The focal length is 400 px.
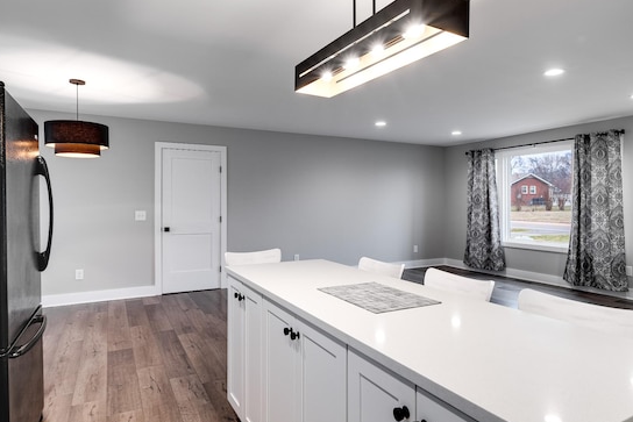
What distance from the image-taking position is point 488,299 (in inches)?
73.9

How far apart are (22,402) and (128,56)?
93.0 inches

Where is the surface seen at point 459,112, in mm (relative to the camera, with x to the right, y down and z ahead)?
(1738, -1204, 4777)

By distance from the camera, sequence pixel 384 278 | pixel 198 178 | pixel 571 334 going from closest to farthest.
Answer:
pixel 571 334
pixel 384 278
pixel 198 178

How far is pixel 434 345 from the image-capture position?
3.89 feet

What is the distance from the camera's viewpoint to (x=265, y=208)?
20.5ft

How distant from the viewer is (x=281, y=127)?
5939 mm

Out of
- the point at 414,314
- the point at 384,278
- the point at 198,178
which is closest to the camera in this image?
the point at 414,314

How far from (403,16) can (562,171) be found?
5.88 meters

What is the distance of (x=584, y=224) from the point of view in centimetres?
539

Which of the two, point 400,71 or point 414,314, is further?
point 400,71

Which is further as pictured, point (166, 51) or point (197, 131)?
point (197, 131)

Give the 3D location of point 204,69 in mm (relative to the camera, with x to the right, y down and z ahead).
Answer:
(-934, -1186, 3377)

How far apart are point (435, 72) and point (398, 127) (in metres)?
2.51

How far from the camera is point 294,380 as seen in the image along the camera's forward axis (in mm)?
1654

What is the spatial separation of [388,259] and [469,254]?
57.8 inches

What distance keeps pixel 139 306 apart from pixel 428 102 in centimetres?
421

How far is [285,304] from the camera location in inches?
68.4

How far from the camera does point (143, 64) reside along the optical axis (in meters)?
3.28

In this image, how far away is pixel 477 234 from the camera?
6.94 metres

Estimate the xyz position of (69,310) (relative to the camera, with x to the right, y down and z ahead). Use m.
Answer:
(-2.88, 1.17, 4.86)

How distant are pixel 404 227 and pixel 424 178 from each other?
41.4 inches
